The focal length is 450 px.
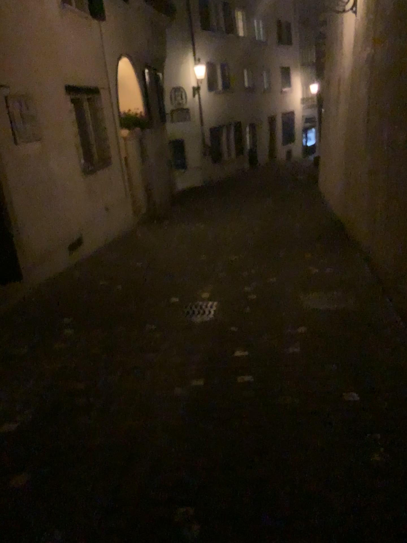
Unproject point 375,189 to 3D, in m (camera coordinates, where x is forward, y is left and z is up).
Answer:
(4.76, -1.81, 0.80)

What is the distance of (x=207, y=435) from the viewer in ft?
8.18

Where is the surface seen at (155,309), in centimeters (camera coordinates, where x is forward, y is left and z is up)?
(466, 49, -45)

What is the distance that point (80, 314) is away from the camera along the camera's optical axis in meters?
4.64

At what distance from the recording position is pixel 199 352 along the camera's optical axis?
3602 mm

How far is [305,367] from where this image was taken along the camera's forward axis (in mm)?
3152

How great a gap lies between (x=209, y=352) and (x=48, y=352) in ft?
4.40

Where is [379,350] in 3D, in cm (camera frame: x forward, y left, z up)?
(327, -127, -61)

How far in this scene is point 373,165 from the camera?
4781mm

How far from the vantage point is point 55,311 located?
4758mm

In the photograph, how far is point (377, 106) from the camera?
4551mm

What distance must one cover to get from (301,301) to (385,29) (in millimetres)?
2696

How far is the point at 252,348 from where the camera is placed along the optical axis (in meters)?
3.58

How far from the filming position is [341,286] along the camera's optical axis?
16.1 feet
